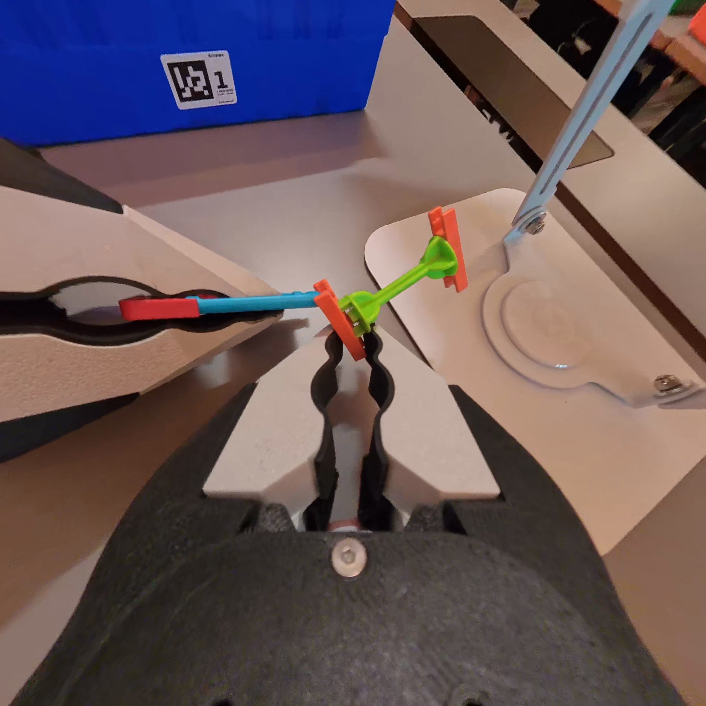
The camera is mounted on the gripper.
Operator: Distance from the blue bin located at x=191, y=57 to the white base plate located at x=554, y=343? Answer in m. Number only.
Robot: 0.284
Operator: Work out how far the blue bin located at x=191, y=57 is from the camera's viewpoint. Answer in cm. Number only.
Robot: 18.1
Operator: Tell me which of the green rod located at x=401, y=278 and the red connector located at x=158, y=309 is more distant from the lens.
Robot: green rod
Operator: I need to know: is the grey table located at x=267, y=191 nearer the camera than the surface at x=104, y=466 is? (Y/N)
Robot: N
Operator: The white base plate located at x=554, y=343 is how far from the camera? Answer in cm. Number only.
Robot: 18.5
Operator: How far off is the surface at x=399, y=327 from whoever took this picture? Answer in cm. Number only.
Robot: 18.6
